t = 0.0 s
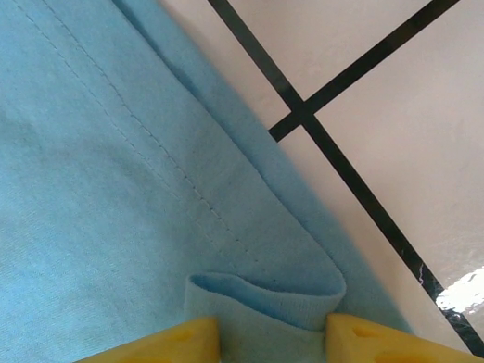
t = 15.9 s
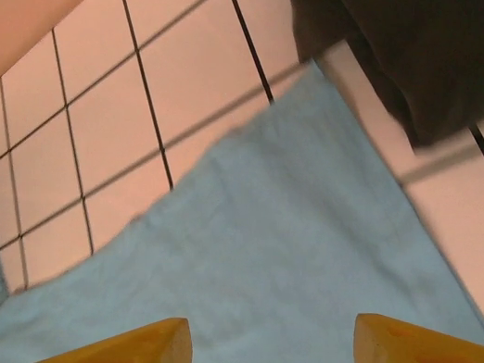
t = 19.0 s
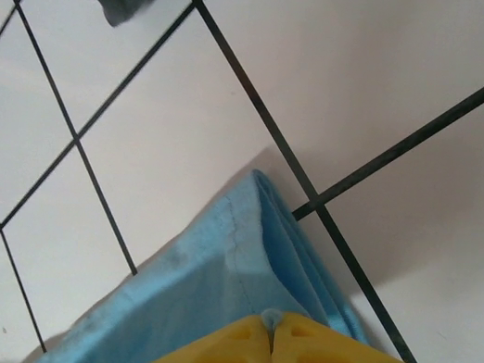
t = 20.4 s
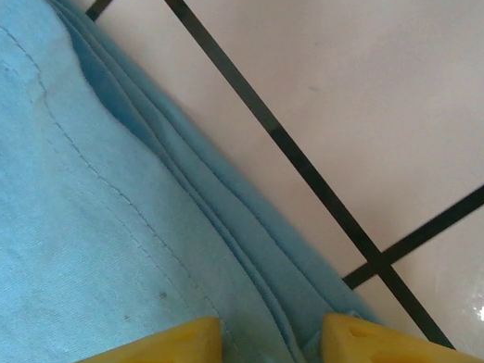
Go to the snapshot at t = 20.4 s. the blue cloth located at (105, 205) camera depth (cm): 10.2
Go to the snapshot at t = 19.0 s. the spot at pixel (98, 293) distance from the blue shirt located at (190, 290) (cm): 6.7
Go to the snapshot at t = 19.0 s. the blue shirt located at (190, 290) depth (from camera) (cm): 15.9
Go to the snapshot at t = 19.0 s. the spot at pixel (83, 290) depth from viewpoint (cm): 20.3
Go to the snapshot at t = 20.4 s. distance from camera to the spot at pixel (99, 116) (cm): 10.0
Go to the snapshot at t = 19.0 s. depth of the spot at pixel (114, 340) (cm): 18.6
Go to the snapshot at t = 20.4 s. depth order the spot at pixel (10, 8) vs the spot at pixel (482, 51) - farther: spot at pixel (10, 8)
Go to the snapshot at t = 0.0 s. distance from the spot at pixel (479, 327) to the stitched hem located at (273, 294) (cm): 5.2
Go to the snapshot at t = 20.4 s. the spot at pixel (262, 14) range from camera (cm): 9.1
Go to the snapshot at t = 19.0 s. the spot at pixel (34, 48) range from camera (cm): 22.4
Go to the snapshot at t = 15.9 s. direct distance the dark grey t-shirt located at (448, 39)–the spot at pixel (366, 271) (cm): 12.8
